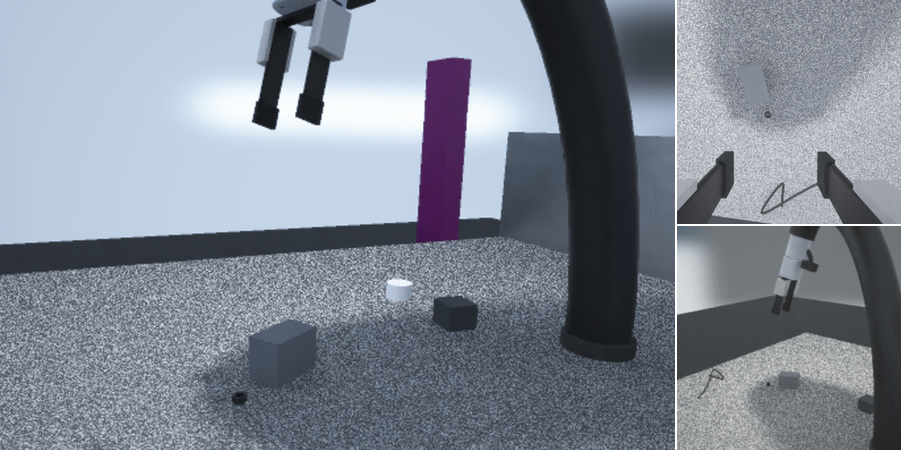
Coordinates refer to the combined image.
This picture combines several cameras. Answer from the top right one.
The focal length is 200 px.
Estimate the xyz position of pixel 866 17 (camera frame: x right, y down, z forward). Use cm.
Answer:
(14.7, -17.9, 39.1)

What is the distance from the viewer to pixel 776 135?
44.5cm

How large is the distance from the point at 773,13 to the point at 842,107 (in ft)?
0.773

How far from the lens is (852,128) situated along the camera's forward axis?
1.527 ft

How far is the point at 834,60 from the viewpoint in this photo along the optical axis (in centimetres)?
40.9

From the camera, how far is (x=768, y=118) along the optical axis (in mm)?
429

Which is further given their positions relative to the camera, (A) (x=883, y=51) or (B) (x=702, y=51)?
(A) (x=883, y=51)

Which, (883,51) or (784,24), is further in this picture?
(883,51)

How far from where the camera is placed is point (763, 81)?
35.3cm

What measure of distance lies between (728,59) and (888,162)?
1.459 feet

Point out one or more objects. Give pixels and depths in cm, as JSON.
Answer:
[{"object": "nut", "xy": [767, 112], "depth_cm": 41.7}, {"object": "block", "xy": [754, 83], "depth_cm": 35.2}]

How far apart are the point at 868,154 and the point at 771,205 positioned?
0.272m

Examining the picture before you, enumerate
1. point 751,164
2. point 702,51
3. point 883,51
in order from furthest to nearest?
1. point 751,164
2. point 883,51
3. point 702,51

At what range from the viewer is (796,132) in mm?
449

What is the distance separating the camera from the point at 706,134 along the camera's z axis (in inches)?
16.56

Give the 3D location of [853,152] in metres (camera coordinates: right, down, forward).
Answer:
(0.153, 0.097, 0.488)

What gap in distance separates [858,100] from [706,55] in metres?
0.323

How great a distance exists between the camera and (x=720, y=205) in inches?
19.07
